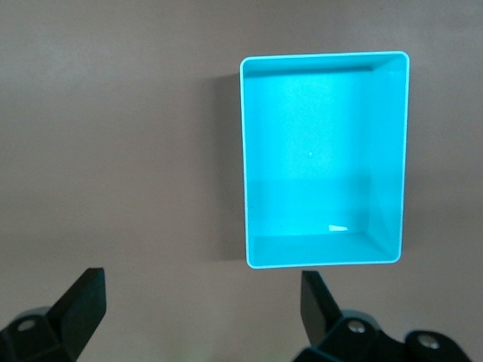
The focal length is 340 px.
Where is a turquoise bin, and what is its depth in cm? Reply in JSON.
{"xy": [325, 115], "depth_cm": 57.4}
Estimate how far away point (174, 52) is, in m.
0.564
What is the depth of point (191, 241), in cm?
60.9
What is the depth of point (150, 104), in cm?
57.6
